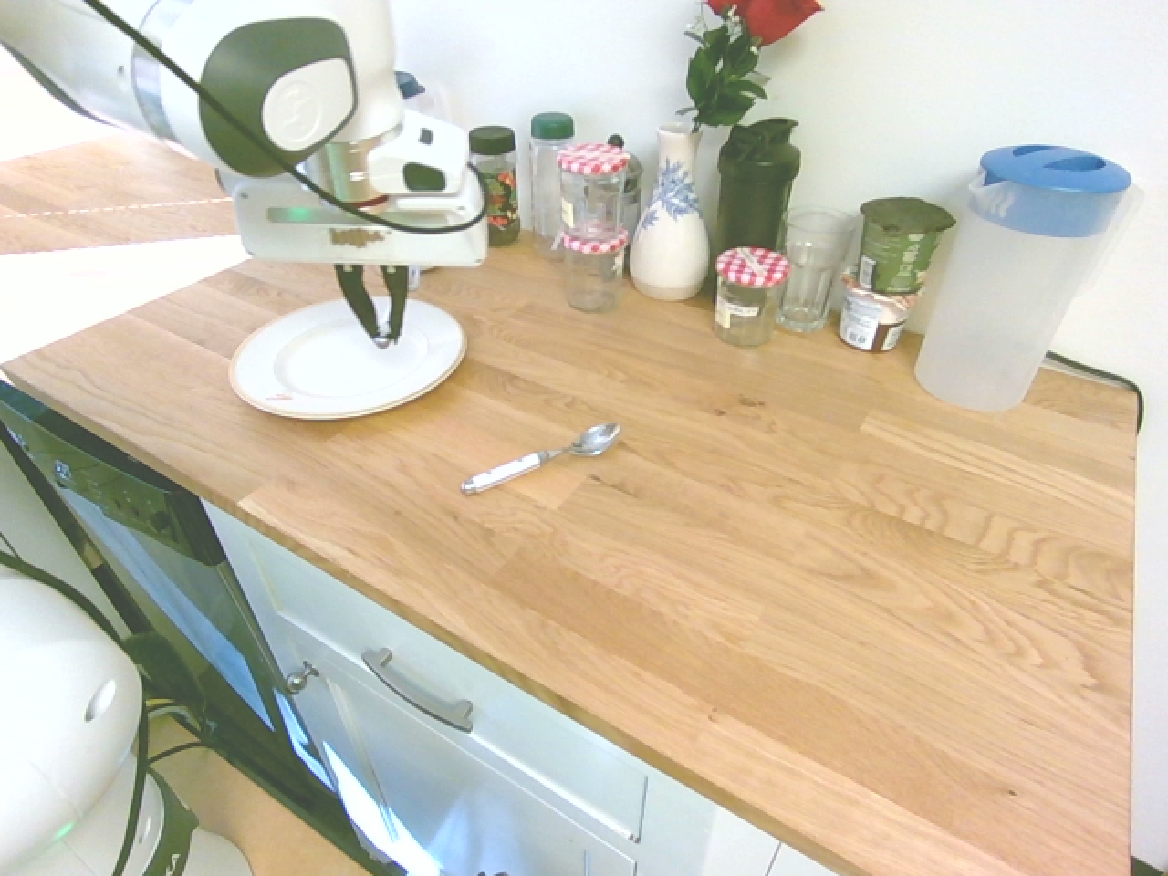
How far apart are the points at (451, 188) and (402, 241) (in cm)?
7.4
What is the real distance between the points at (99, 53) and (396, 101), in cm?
17.3
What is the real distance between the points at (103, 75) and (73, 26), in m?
0.028
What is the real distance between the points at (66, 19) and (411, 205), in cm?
22.3
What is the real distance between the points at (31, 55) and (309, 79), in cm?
15.2
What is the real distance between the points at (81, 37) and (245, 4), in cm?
9.7
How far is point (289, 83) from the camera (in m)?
0.395
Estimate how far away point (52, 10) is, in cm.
39.0
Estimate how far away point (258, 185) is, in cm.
53.6
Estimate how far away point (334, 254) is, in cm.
58.4
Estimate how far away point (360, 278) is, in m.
0.611
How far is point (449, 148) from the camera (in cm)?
52.9
